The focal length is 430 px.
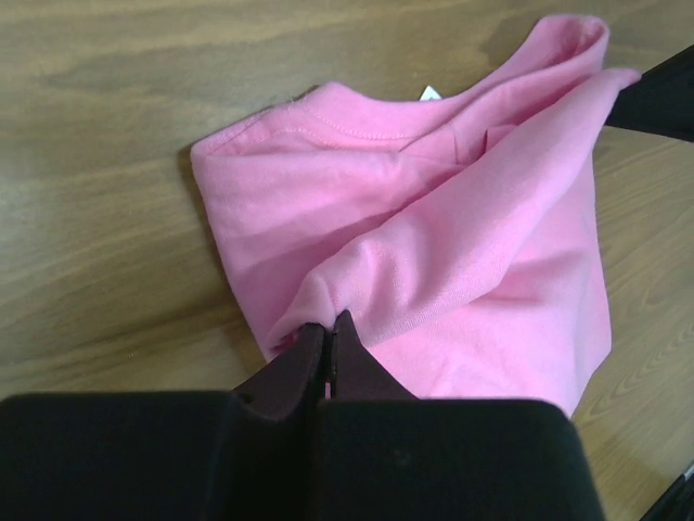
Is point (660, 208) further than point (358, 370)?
Yes

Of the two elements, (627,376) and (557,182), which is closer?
(557,182)

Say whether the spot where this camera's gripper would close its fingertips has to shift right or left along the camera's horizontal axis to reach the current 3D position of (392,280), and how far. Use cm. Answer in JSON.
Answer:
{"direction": "right", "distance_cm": 2.2}

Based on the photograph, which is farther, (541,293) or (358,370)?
(541,293)

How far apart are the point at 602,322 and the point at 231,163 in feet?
0.863

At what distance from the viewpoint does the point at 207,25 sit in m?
0.147

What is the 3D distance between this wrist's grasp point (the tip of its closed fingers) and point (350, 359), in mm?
53

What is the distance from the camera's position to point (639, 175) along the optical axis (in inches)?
12.60

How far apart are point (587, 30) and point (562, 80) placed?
0.037 metres

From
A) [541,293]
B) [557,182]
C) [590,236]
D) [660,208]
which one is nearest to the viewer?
[557,182]

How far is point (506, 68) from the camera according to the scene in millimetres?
222

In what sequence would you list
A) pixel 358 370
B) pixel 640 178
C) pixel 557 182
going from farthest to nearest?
pixel 640 178, pixel 557 182, pixel 358 370

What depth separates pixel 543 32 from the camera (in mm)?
231

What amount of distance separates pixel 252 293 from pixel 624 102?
196mm

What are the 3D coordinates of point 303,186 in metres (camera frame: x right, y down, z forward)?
(-0.018, -0.031, 0.165)

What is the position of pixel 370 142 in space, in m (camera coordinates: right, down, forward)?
(0.009, -0.054, 0.185)

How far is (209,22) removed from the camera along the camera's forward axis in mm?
147

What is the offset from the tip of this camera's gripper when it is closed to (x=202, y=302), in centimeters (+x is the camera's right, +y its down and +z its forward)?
(-5.0, -0.5, 1.3)

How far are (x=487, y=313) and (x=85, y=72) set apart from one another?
7.04 inches

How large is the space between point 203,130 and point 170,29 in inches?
1.31

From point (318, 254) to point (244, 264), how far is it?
0.095 feet

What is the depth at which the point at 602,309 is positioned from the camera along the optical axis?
28.3 centimetres

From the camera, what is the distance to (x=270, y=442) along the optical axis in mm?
45

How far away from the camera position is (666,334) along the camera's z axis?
398 millimetres

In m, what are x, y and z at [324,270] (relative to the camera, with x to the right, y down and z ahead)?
(-0.009, 0.002, 0.148)

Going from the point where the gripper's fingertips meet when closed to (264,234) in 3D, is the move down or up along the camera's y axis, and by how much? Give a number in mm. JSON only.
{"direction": "up", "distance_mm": 30}

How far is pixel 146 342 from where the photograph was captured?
0.506ft
